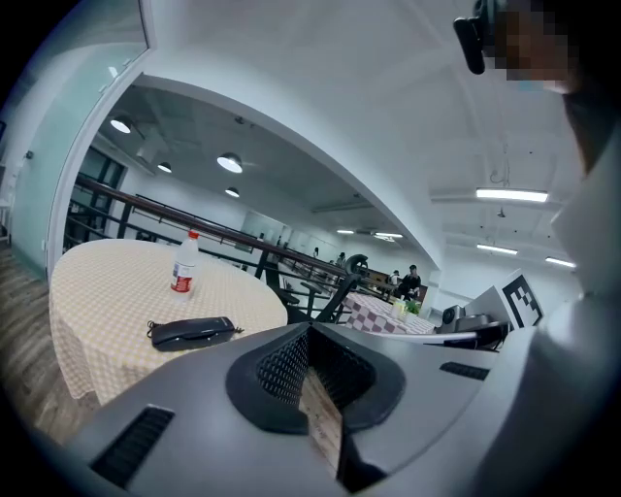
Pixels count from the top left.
The telephone at (191, 331) or the spot at pixel (258, 201), which one's closer?
telephone at (191, 331)
Between the spot at pixel (228, 224) and the telephone at (191, 331), how far is it? Measure in feet.
20.4
What's the distance to the spot at pixel (211, 141) from the camera position? Measure in feet.
10.0
i need the depth for the spot at pixel (396, 302)
Measure in feet.
4.0
I need to know if the spot at pixel (229, 297) is closer than 1ft to the camera.
no
